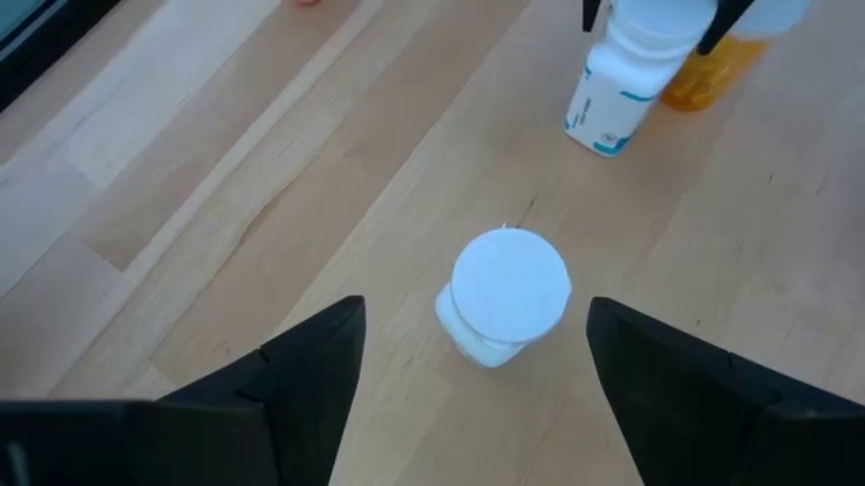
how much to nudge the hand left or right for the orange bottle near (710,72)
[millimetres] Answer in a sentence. For the fingers to line up with the orange bottle near (710,72), the hand should shift 133 millimetres to the right.
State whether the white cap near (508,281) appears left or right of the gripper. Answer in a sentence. To bring the tool in line with the white cap near (508,281), nudge it right.
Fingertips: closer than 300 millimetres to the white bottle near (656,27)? yes
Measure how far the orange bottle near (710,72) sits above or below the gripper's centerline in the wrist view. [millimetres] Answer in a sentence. According to the wrist camera, the orange bottle near (710,72) sits relative to the claw's center line at 64 millimetres up.
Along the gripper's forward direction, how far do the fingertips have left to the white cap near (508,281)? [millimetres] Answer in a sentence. Looking down the gripper's axis, the fingertips are behind the white cap near (508,281) by 37 millimetres.
